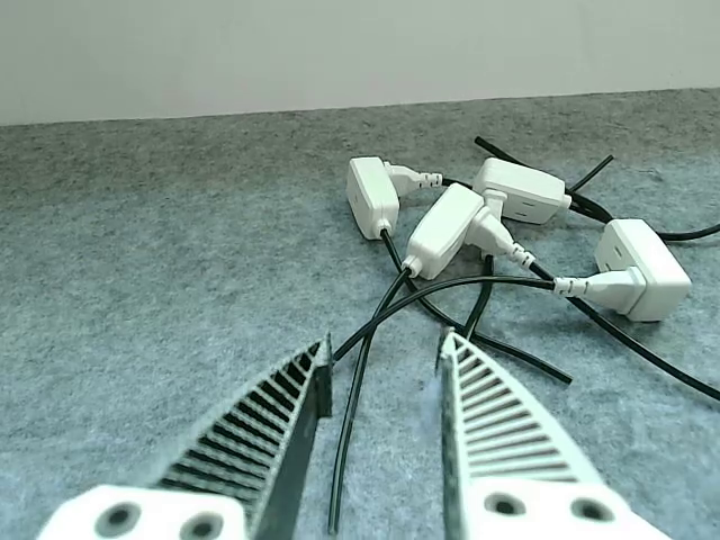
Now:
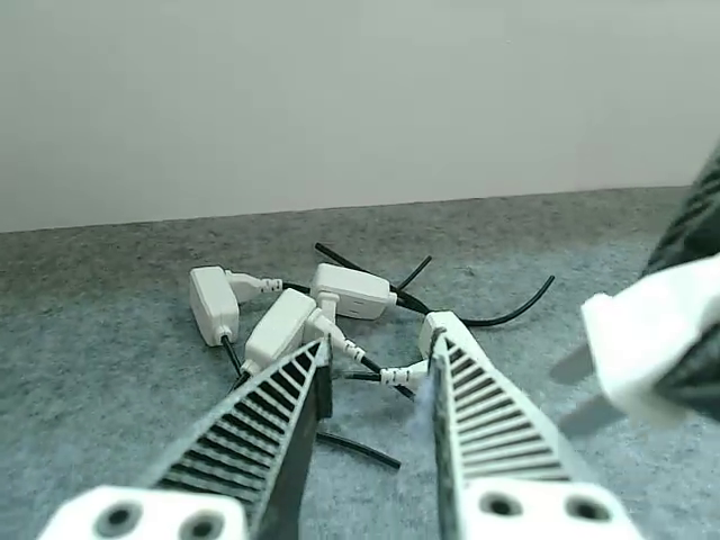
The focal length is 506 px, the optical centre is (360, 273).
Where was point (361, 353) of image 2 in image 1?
[531, 259]
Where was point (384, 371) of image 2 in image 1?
[558, 280]
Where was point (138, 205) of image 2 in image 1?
[295, 92]
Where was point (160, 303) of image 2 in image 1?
[318, 192]
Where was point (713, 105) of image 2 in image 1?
out of view
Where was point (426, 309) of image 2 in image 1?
[608, 216]
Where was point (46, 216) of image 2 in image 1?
[211, 102]
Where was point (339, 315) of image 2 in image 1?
[503, 217]
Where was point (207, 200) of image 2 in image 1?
[362, 87]
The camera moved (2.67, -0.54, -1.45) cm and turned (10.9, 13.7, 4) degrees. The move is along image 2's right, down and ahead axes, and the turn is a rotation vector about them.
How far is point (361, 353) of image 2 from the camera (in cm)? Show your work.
In image 1: (531, 259)
Lens distortion: small
With the camera's turn undone = (531, 259) rotated by (-10.9, -13.7, -4) degrees = (407, 347)
Parallax in x = 407 - 361 = 46 px
Pixels from centre = 407 - 360 = 47 px
Depth = (focal length · move right - pixels from centre · move ahead) / parallax = (506 · 2.67 - 47 · (-1.45)) / 46 = (1351.02 - (-68.15)) / 46 = 1419.17 / 46 = 30.9 cm
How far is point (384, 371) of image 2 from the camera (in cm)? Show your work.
In image 1: (558, 280)
Lens distortion: small
With the camera's turn undone = (558, 280) rotated by (-10.9, -13.7, -4) degrees = (433, 365)
Parallax in x = 433 - 384 = 49 px
Pixels from centre = 433 - 360 = 73 px
Depth = (focal length · move right - pixels from centre · move ahead) / parallax = (506 · 2.67 - 73 · (-1.45)) / 49 = (1351.02 - (-105.85)) / 49 = 1456.87 / 49 = 29.7 cm
